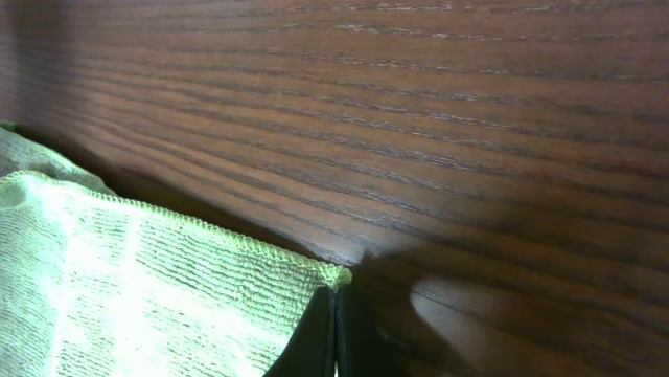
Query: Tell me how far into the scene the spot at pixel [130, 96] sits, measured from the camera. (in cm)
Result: 15.8
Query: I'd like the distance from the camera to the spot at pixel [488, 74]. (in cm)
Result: 8.4
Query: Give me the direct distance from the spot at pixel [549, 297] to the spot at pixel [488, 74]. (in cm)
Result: 5.5
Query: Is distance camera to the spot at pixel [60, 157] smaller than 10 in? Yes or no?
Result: Yes
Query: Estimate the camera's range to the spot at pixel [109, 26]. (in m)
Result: 0.167
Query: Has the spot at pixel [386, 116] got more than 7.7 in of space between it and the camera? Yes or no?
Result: No
